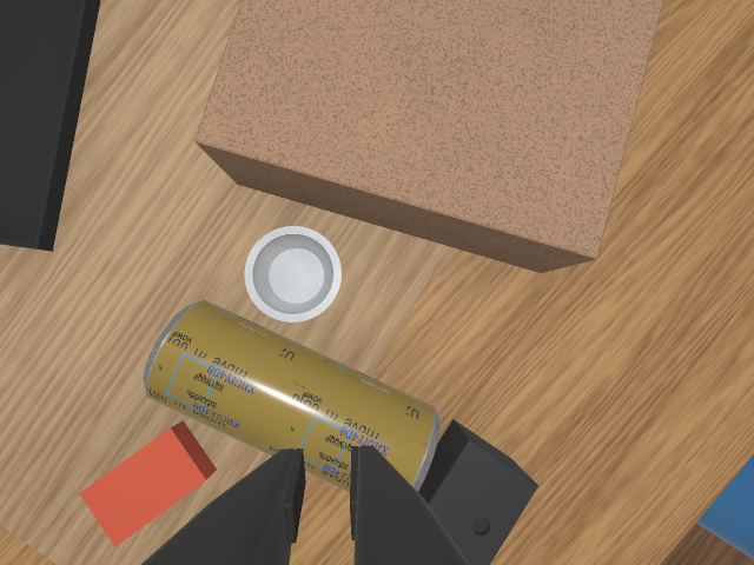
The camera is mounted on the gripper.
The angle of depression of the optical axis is 86 deg.
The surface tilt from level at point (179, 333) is 25 deg.
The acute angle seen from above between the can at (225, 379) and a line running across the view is 25 deg.
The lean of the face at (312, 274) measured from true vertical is 90 deg.
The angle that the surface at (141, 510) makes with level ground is 0 deg.
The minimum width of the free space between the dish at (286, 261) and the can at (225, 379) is 0.007m.
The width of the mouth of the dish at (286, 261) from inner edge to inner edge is 0.043m.
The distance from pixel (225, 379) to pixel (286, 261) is 0.078m.
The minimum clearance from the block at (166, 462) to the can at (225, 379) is 0.015m.
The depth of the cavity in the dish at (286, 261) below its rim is 0.012m.
